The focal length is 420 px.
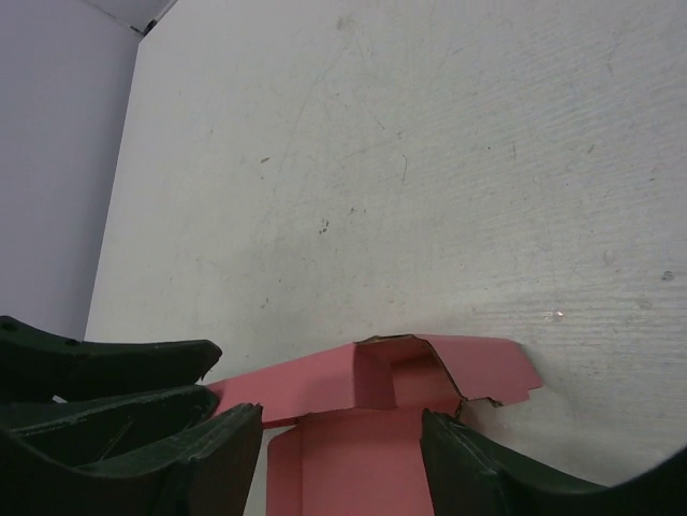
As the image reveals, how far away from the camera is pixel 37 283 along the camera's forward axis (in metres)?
0.61

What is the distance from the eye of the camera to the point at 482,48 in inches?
9.32

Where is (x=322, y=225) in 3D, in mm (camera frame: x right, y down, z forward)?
(-13, -22, 300)

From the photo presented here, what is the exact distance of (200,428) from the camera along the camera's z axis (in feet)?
0.33

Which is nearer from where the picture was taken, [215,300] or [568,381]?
[568,381]

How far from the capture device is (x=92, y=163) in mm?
688

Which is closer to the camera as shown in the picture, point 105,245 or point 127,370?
point 127,370

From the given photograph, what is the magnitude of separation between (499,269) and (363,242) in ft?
0.30

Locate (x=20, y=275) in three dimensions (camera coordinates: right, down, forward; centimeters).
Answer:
(-46.0, 2.7, 59.9)

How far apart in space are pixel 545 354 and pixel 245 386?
5.20 inches

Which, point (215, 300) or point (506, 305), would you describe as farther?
point (215, 300)

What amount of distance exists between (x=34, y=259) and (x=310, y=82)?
52.3cm

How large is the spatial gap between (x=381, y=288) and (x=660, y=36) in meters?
0.17

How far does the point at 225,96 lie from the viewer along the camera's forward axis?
0.45 metres

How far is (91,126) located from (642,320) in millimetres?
792

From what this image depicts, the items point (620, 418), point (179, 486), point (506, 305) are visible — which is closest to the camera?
point (179, 486)

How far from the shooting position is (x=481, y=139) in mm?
226

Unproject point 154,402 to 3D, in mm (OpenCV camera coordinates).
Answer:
(-84, 66, 189)

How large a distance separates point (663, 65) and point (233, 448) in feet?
0.70

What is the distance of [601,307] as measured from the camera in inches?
6.68

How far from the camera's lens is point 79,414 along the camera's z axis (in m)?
0.18

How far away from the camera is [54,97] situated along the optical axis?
2.177 ft

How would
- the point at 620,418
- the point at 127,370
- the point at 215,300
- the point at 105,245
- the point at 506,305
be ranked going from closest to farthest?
1. the point at 620,418
2. the point at 506,305
3. the point at 127,370
4. the point at 215,300
5. the point at 105,245
